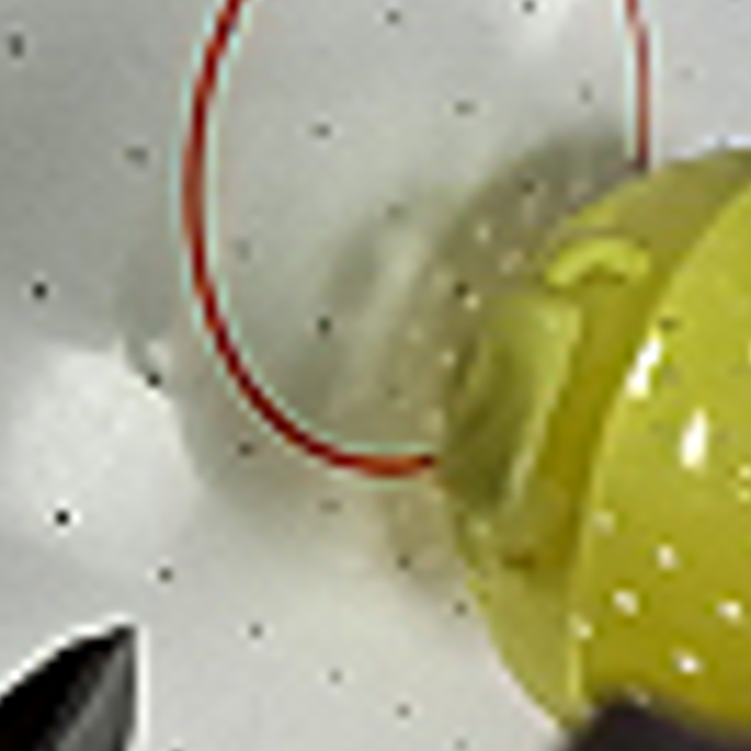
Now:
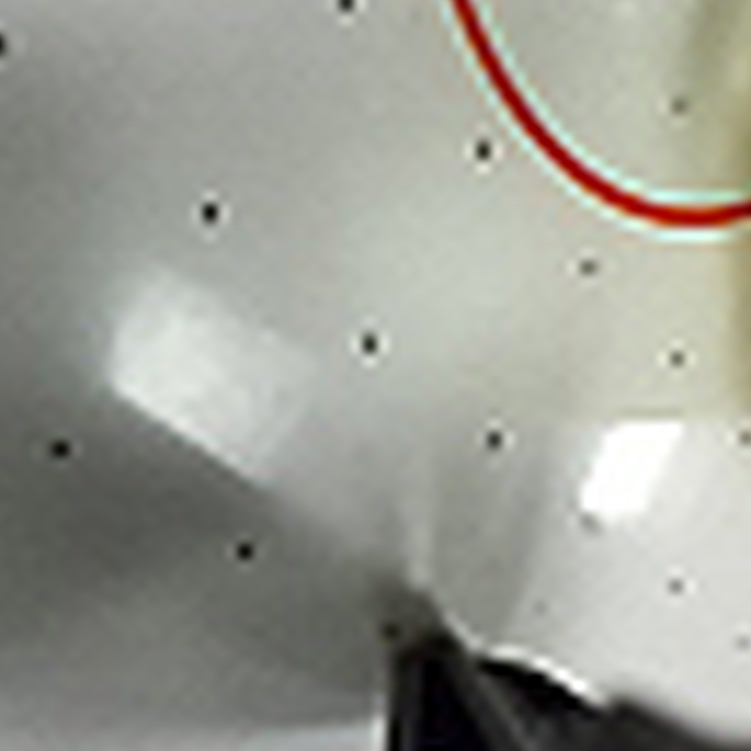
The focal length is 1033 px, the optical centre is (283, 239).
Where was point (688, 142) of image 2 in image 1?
[400, 414]
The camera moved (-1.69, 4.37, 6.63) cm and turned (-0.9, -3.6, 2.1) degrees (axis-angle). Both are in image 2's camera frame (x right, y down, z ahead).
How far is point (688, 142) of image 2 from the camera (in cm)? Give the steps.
In image 1: (400, 414)
Lens distortion: small
Corrected for the turn = (400, 414) rotated by (0.9, 3.6, -2.1) degrees = (472, 393)
Shift in y = 393 − 142 = 251 px
Pixels from centre = 393 − 239 = 154 px
Depth = (focal length × move down − pixels from centre × move ahead) / shift = (1033 × 4.37 − 154 × 6.63) / 251 = (4514.21 − 1021.02) / 251 = 3493.19 / 251 = 13.9 cm
